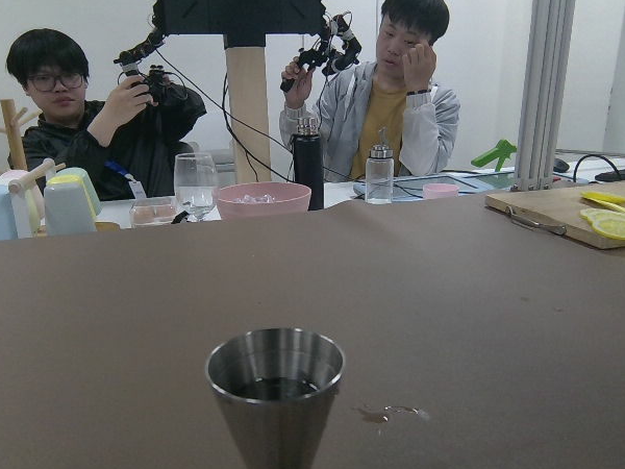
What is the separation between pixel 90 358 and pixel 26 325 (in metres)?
0.101

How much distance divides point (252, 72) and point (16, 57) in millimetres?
641

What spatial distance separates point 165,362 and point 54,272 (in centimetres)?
26.8

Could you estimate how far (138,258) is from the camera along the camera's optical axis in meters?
0.600

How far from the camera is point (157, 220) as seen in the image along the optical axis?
102.8cm

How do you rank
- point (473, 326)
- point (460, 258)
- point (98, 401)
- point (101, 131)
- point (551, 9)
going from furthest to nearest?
1. point (101, 131)
2. point (551, 9)
3. point (460, 258)
4. point (473, 326)
5. point (98, 401)

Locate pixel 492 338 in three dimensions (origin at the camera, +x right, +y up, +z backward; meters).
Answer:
(0.148, -0.085, -0.400)

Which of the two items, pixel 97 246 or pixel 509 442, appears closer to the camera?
pixel 509 442

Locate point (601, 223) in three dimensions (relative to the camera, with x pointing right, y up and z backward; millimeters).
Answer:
(361, 14, -610)

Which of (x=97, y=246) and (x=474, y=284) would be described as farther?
(x=97, y=246)

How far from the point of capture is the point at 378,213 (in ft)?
2.548

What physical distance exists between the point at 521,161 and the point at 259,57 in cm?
74.4

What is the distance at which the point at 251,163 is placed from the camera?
1.326 m

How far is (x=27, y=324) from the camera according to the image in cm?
44.0

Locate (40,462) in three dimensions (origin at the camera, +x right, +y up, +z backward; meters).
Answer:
(-0.158, -0.133, -0.276)

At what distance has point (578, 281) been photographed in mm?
503

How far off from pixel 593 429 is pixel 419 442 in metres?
0.108

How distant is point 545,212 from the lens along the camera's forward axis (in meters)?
0.696

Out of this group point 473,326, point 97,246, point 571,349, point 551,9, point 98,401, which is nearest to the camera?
point 98,401

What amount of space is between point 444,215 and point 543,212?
138 millimetres

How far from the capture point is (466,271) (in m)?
0.538

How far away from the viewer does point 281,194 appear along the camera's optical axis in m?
1.053

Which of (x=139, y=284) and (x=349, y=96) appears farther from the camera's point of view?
(x=349, y=96)
